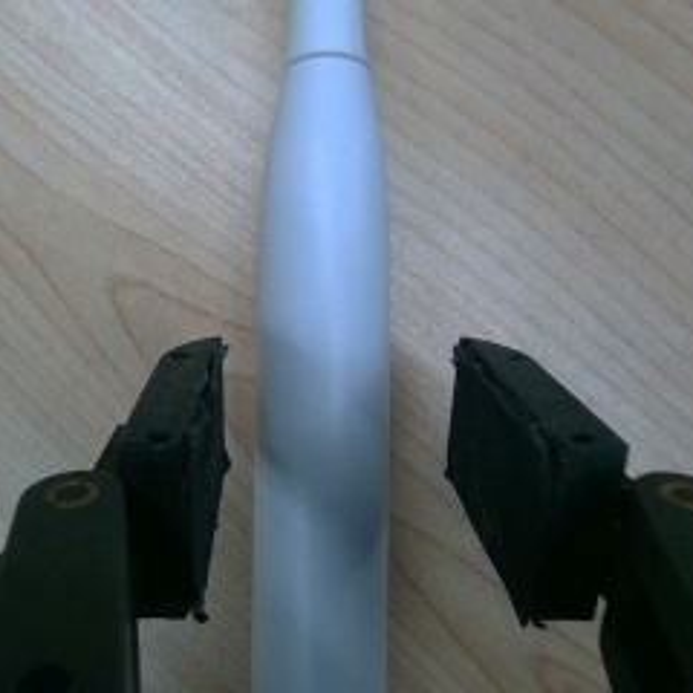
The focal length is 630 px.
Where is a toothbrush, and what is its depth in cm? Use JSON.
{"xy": [321, 446], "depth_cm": 10.7}
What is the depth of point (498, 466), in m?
0.082
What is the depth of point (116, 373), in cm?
13.0
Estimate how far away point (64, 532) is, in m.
0.062
